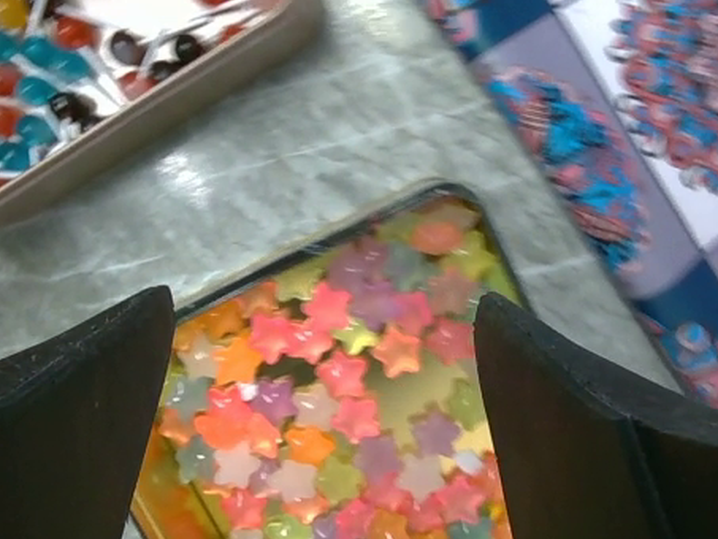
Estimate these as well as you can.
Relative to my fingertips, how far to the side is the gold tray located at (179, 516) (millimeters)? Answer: Left by 65 millimeters.
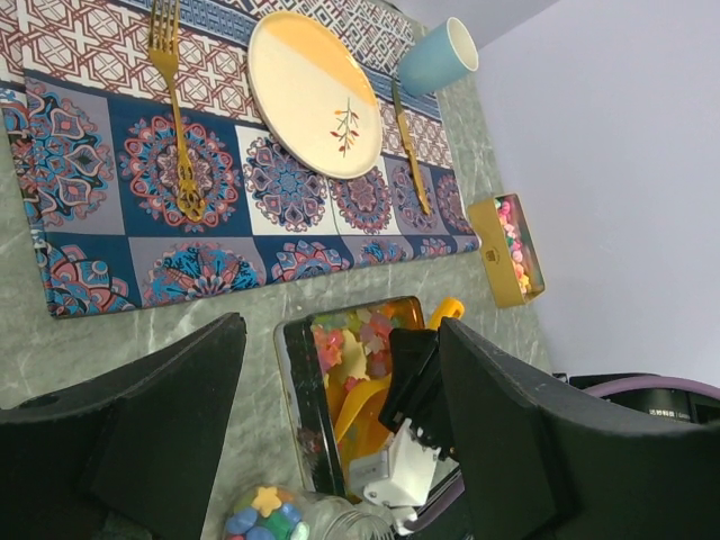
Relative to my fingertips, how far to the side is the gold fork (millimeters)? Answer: Left by 179 millimeters.
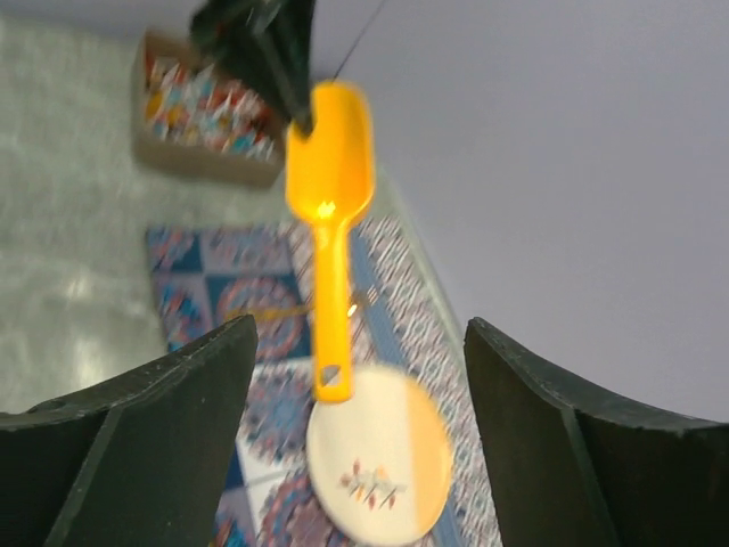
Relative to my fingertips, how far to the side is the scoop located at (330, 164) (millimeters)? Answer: Left by 27 millimeters.
